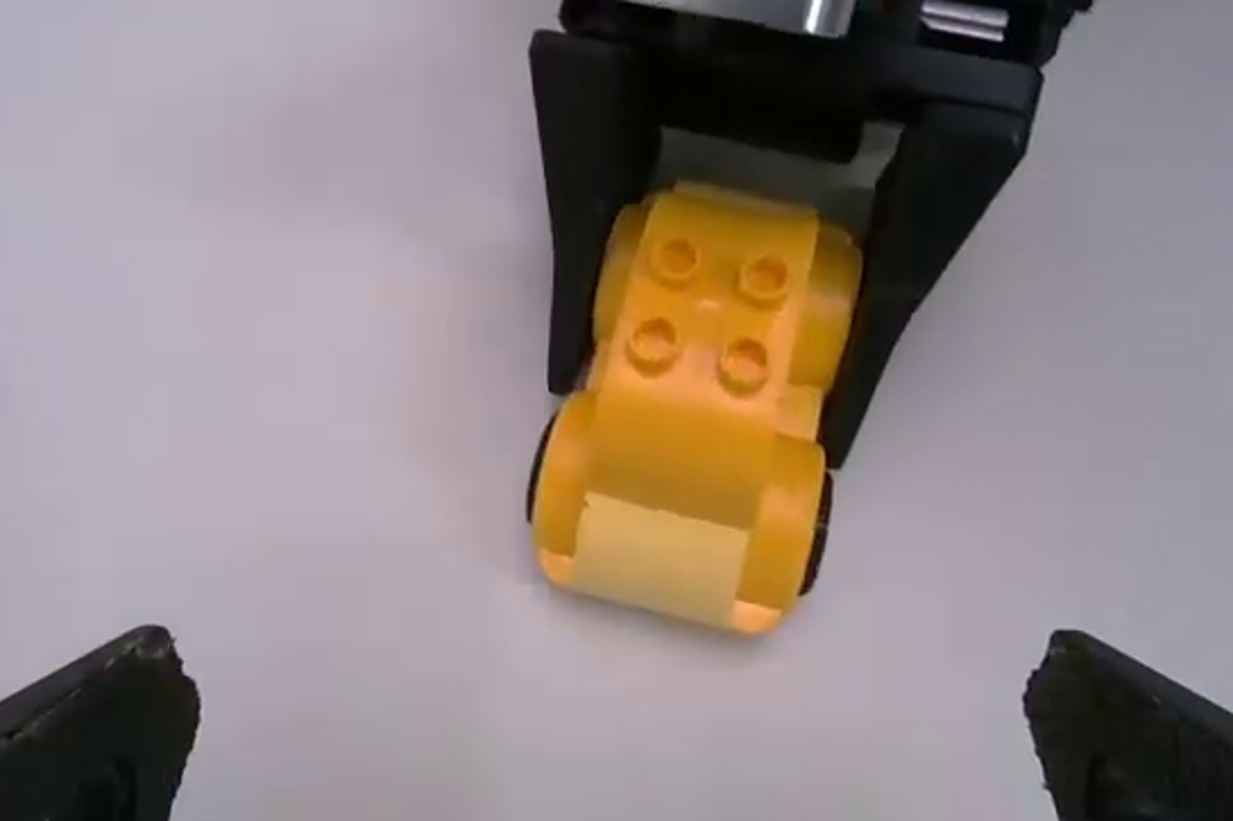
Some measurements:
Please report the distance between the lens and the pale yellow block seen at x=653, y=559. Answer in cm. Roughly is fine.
It's 18 centimetres away.
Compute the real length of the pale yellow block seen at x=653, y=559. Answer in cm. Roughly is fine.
About 3 centimetres.
